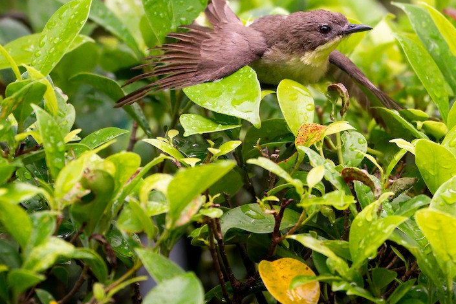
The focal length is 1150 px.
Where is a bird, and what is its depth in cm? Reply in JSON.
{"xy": [255, 50], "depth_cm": 38.0}
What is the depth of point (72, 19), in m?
0.312
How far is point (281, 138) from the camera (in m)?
0.326
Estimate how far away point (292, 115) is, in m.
0.313
